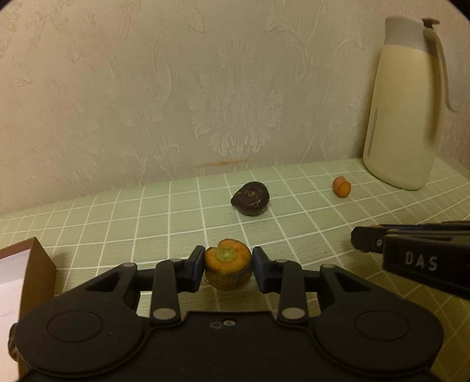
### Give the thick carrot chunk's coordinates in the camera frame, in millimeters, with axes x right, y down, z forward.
(-2, 39, 135)

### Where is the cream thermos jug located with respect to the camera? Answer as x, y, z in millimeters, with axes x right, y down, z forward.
(237, -111, 218)

